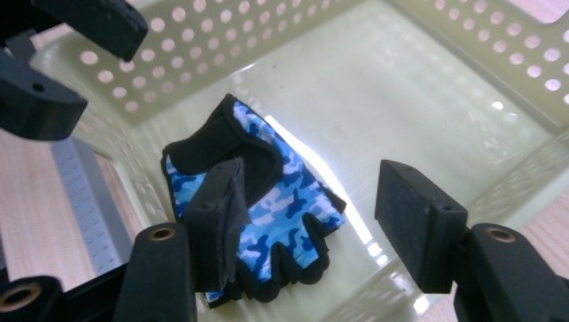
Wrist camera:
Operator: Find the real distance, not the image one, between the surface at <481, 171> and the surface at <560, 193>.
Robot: 9.4 centimetres
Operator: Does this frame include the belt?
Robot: No
